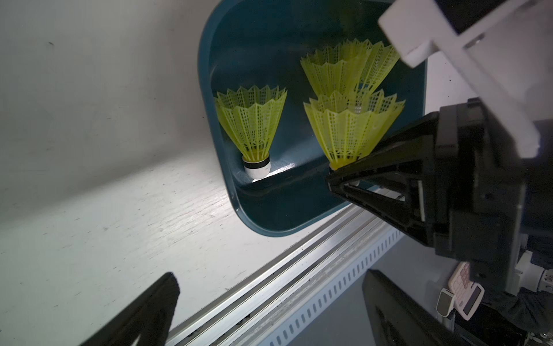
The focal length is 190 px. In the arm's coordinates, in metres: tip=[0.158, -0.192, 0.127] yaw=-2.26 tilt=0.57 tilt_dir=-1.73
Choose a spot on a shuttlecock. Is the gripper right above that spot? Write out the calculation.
Shuttlecock: pixel (350, 129)
Where the gripper would land: (217, 203)
Offset right in the picture ≈ 0.078 m
Offset up in the picture ≈ 0.068 m
Picture right, in the arm's axes = (cos(yaw), sin(yaw)) = (cos(-2.26), sin(-2.26)) = (-0.636, -0.772)
Picture up, in the arm's axes = (-sin(yaw), cos(yaw)) = (0.772, -0.636)
Move = offset right * picture right + offset up * picture up = 0.078 * (-0.636, -0.772) + 0.068 * (0.772, -0.636) = (0.003, -0.103) m
New position = tip + move = (0.158, -0.192) + (0.003, -0.103) = (0.161, -0.295) m
Distance to move = sqrt(0.003^2 + (-0.103)^2) = 0.103 m
Lined up (within 0.02 m)? 0.103 >= 0.02, so no
